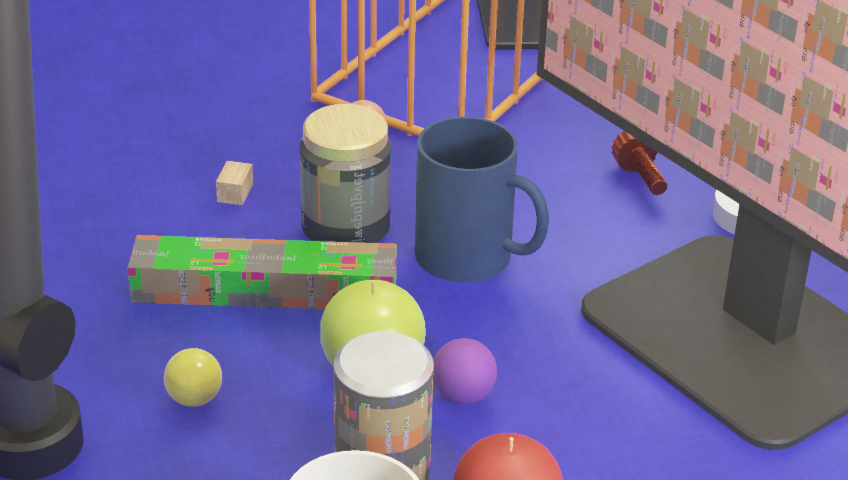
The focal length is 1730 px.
the box at (252, 270) z distance from camera = 4.5 ft
camera depth of the bolt at (638, 161) = 5.0 ft
the box at (252, 270) to the bolt at (638, 161) straight line = 1.2 ft
true distance the block at (234, 182) to the mug at (470, 200) = 0.8 ft
